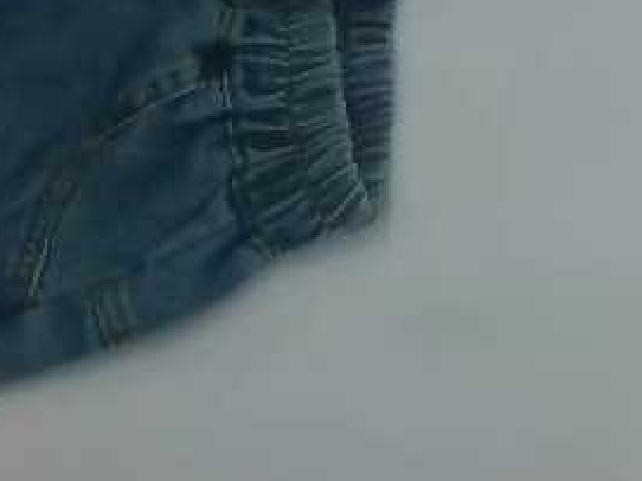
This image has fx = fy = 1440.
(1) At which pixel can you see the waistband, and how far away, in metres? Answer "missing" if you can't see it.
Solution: (311, 27), 0.517 metres
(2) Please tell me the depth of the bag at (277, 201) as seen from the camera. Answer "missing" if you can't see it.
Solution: missing
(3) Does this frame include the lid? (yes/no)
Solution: no
